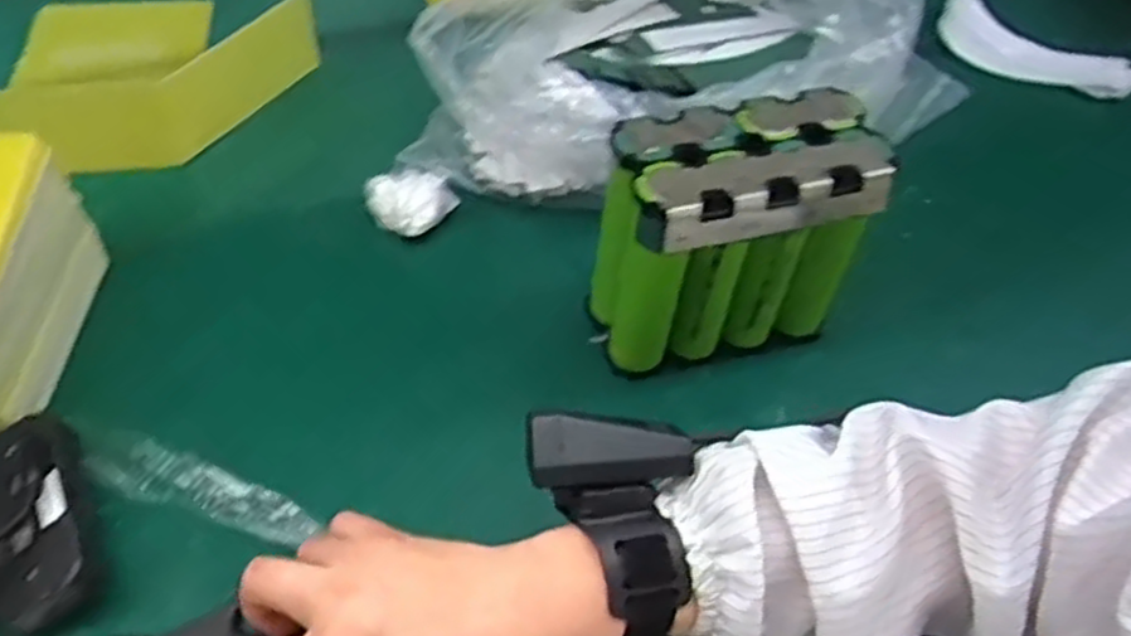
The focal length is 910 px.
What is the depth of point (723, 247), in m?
0.488
